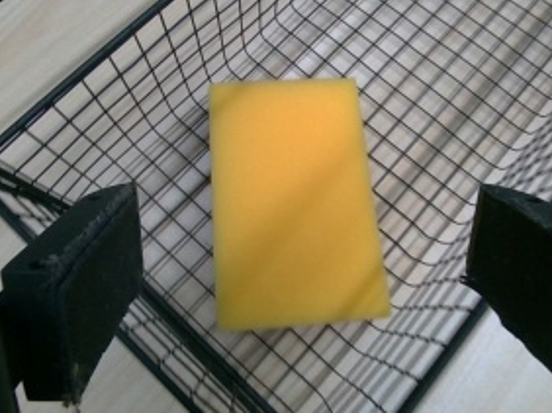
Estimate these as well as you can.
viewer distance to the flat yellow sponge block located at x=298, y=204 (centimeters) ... 17.1
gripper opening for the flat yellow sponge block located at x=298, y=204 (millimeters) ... 65
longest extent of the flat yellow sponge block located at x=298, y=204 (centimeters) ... 10.2
